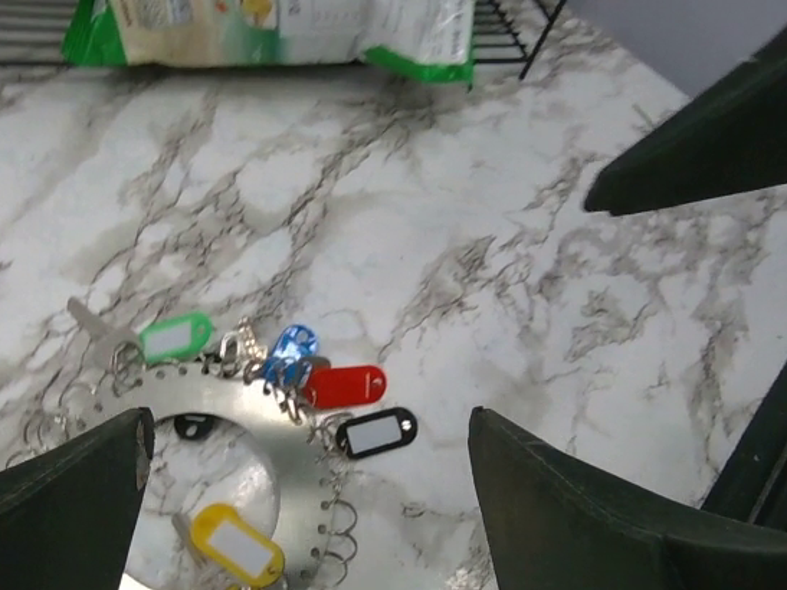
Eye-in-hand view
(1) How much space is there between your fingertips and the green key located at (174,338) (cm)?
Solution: 17.0 centimetres.
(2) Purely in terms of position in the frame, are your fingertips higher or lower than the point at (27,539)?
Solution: Higher.
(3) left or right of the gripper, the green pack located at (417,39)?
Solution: Right.
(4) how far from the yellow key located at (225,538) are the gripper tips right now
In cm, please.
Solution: 14.3 centimetres.
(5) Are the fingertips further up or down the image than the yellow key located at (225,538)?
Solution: Up.
